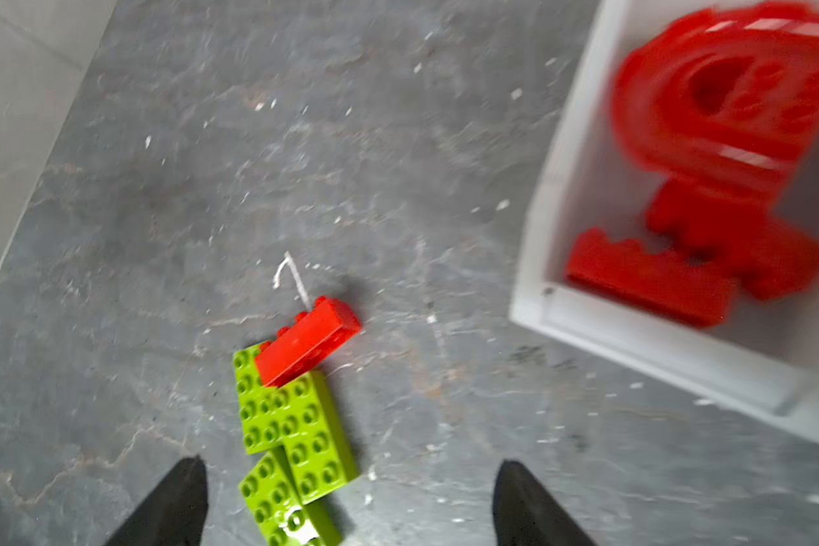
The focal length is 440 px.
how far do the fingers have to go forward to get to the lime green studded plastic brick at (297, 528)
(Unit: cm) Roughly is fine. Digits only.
9
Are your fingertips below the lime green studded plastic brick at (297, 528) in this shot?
no
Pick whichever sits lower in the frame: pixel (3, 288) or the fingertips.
the fingertips
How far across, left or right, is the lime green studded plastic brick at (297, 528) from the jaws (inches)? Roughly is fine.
1 left
